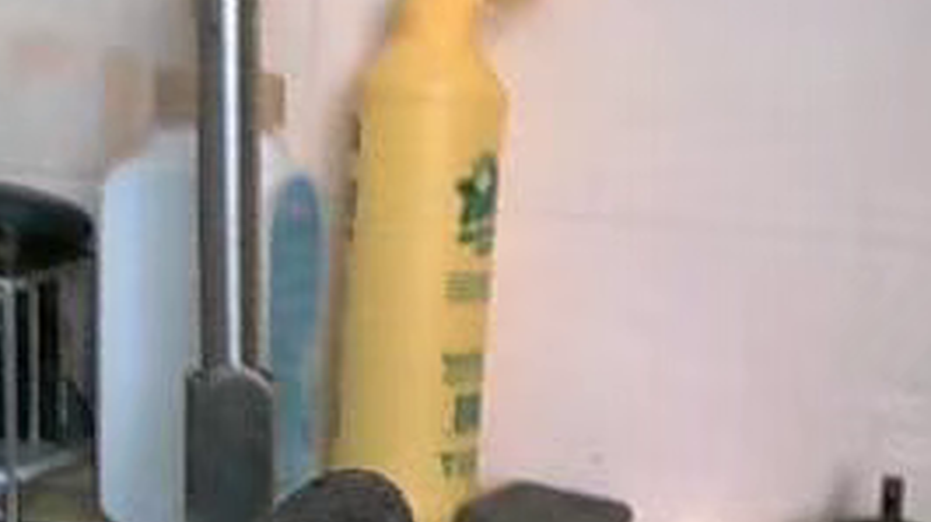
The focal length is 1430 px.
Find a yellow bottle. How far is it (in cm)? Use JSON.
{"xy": [435, 103], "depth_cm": 44.9}
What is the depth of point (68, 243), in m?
0.470
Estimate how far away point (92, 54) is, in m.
0.491
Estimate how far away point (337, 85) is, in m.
0.488
